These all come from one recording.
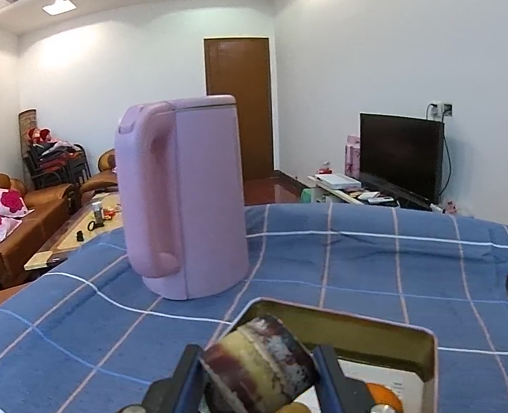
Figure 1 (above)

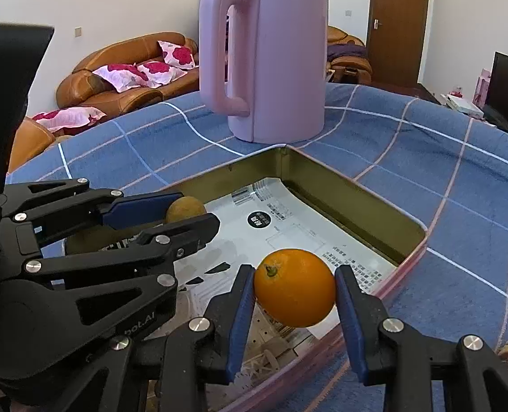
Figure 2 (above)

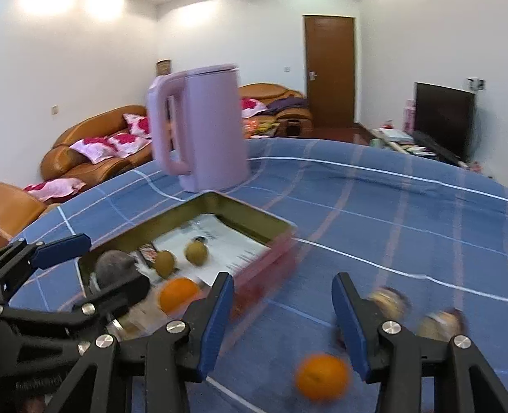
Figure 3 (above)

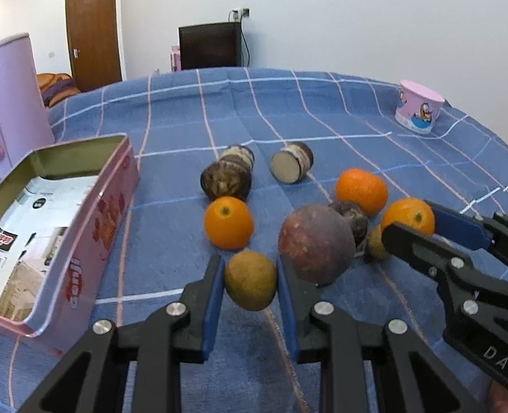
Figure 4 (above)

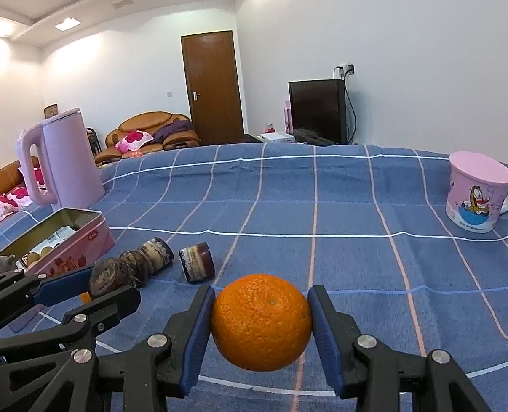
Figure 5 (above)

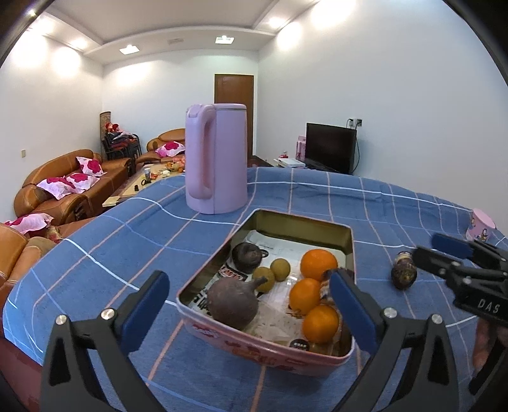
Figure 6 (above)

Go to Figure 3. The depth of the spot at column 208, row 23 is 3.464 m.
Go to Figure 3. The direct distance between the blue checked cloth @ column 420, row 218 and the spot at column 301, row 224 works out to 0.169 m.
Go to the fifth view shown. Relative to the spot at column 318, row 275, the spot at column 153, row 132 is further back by 3.292 m.
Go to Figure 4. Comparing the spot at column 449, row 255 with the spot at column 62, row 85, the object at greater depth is the spot at column 62, row 85.
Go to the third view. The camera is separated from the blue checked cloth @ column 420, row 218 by 0.290 m.
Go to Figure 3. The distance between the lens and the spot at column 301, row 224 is 0.320 m.
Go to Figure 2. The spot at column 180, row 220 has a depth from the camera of 0.158 m.
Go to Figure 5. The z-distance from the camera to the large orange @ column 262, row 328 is 0.091 m.
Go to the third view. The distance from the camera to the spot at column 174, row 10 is 3.366 m.
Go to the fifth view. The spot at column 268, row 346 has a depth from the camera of 0.089 m.
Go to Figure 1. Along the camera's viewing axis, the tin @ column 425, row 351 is 0.191 m out.
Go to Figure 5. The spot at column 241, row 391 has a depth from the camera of 0.135 m.
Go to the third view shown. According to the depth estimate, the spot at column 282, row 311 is 0.206 m from the camera.
